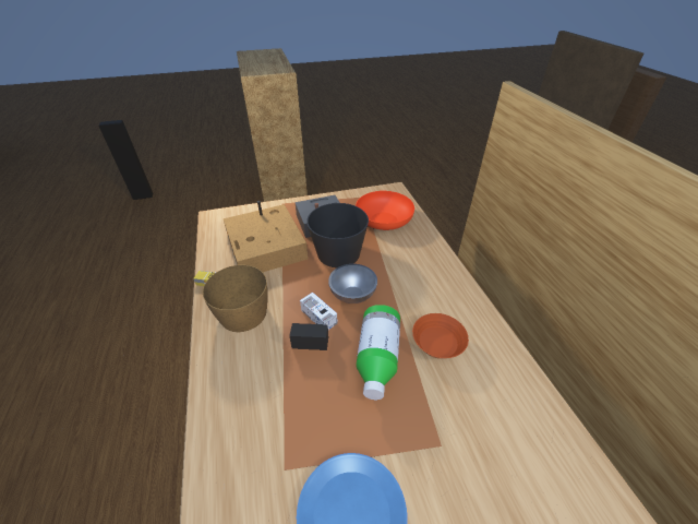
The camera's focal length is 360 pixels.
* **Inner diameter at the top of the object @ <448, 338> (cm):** 9.0
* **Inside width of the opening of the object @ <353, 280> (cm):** 8.4
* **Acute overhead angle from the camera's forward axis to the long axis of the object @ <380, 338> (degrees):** 9
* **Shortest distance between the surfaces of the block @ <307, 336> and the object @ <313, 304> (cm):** 1.0
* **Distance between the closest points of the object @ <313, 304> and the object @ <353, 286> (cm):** 2.4
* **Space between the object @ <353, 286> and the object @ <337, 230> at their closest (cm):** 2.7
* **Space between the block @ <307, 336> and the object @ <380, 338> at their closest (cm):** 5.5
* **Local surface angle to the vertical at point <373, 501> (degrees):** 90
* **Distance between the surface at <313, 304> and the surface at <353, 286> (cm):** 10.4
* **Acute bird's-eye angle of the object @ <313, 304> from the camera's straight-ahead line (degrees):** 42
